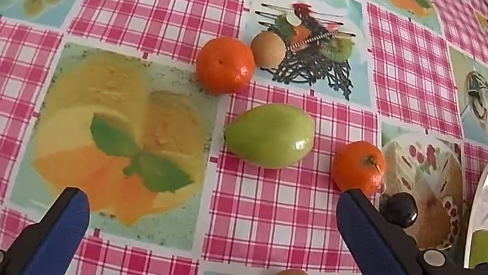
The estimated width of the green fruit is four centimetres.
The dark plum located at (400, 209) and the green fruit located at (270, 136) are twelve centimetres apart.
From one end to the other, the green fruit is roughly five centimetres.
